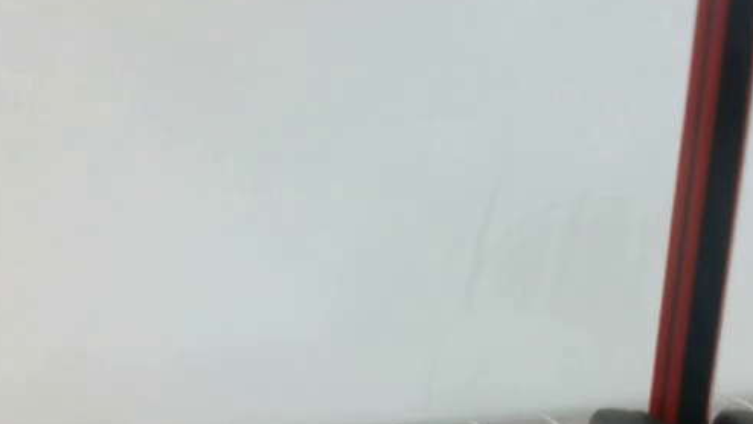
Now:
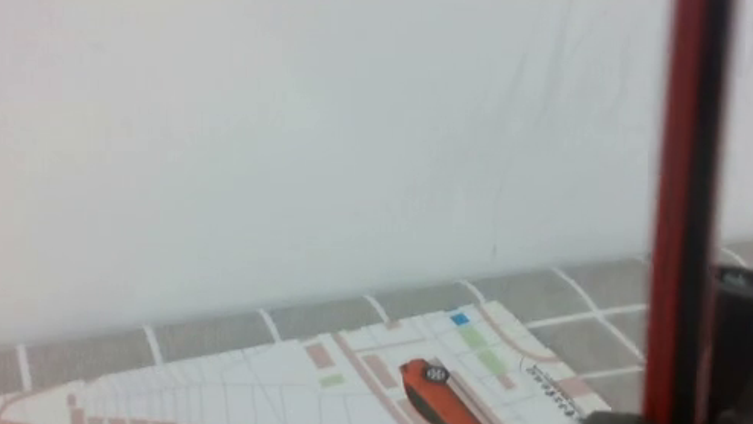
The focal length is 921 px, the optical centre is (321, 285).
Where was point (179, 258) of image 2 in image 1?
[163, 402]
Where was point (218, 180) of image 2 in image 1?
[199, 345]
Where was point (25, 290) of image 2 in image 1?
[41, 421]
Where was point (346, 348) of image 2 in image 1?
out of view
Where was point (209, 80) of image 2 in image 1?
[197, 273]
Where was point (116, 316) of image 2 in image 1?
out of view
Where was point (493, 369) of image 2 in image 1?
out of view
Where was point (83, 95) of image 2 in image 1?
[101, 281]
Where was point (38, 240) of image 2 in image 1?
[56, 384]
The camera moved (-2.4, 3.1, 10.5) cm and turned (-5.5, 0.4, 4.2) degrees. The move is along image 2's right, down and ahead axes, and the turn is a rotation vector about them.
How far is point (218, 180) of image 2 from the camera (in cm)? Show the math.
Match in image 1: (199, 345)
Lens distortion: small
Corrected for the turn = (199, 345) rotated by (5.5, -0.4, -4.2) degrees = (194, 266)
Parallax in y = 266 - 180 = 86 px
Pixels from centre = 266 - 285 = -19 px
Depth = (focal length · move down - pixels from centre · move ahead) / parallax = (921 · 3.1 - (-19) · 10.5) / 86 = (2855.1 - (-199.5)) / 86 = 3054.6 / 86 = 35.5 cm
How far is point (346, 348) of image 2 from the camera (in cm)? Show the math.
Match in image 1: out of view, so can't triangulate
Depth ≈ 37.9 cm
